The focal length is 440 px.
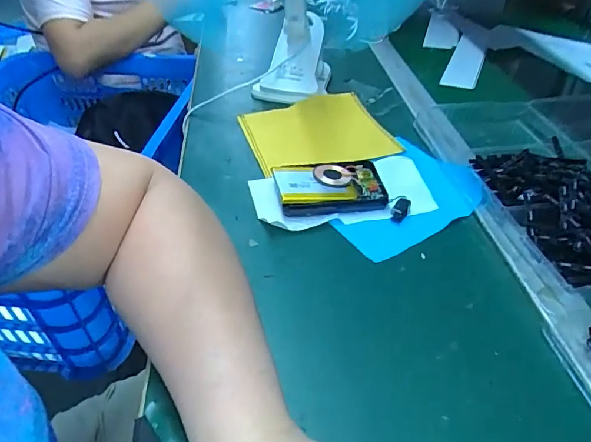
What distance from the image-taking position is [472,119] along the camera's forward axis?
1.883ft

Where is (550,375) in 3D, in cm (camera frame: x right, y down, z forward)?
(18.0, 11.0, 30.9)

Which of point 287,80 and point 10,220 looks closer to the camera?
point 10,220

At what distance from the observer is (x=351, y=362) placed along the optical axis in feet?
1.055

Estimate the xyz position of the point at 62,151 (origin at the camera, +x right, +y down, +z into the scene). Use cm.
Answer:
(-14.0, -4.2, 26.3)

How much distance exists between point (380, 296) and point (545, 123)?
406 mm

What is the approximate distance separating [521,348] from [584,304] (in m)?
0.059

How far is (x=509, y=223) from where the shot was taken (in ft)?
1.335

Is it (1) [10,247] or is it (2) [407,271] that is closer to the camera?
(1) [10,247]

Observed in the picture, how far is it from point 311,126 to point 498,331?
35.3 centimetres

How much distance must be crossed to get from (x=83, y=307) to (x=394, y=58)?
0.620 meters

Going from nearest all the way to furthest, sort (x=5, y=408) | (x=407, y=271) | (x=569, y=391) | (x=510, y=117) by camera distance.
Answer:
(x=5, y=408) < (x=569, y=391) < (x=407, y=271) < (x=510, y=117)

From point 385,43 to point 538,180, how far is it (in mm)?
478

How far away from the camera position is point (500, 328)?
336 mm

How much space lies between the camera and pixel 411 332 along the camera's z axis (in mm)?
331

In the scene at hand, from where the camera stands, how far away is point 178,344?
0.260m

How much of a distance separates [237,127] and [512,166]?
0.327 meters

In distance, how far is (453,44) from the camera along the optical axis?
0.806 m

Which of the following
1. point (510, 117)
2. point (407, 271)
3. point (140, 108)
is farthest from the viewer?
point (140, 108)

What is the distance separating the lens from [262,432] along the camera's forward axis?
22.3 cm

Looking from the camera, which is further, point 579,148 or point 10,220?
point 579,148

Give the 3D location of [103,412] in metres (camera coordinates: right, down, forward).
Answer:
(-0.192, 0.193, 0.438)

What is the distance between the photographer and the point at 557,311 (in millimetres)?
339
